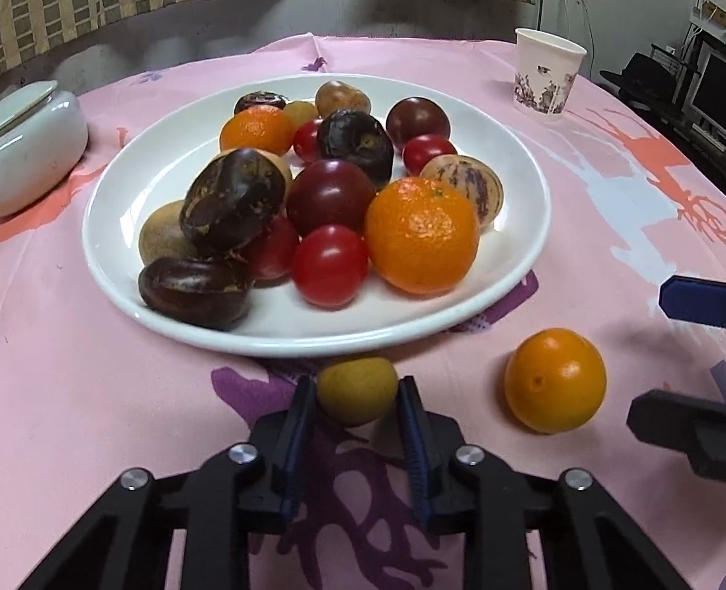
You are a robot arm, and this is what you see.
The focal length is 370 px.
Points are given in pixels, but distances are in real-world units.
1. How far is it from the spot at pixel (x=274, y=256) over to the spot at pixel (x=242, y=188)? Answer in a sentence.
From the spot at pixel (x=274, y=256) to the spot at pixel (x=242, y=188) it is 3.2 centimetres.
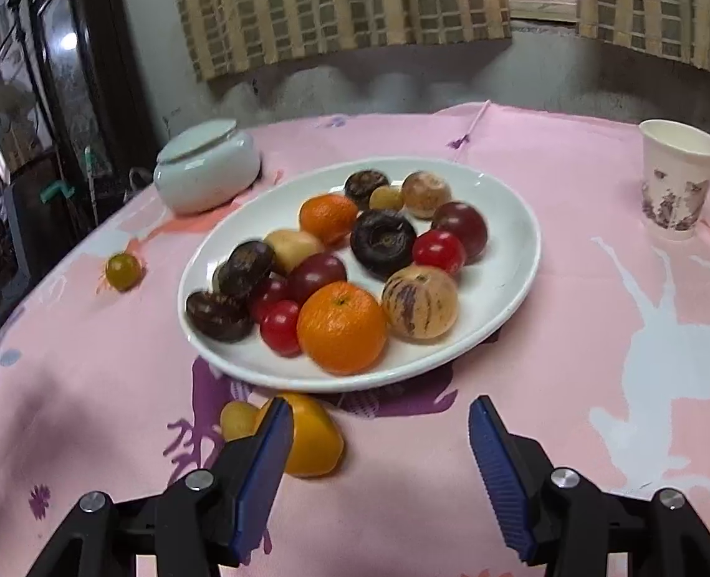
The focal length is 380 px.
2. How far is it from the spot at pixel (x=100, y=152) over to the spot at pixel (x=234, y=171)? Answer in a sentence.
From the spot at pixel (x=100, y=152) to the spot at pixel (x=234, y=171) it is 125.0 centimetres.
